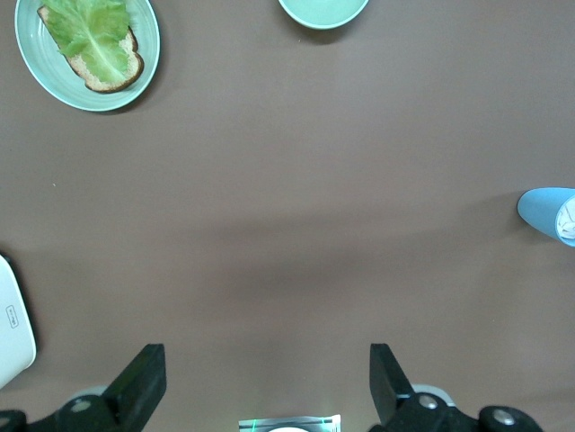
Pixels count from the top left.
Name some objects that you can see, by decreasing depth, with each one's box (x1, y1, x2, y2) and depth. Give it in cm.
1. white plastic device: [0, 256, 37, 389]; 57.4 cm
2. light green plate: [14, 0, 160, 112]; 50.3 cm
3. bread slice: [38, 6, 144, 94]; 49.8 cm
4. blue cup: [518, 187, 575, 247]; 49.7 cm
5. green lettuce leaf: [43, 0, 129, 83]; 47.8 cm

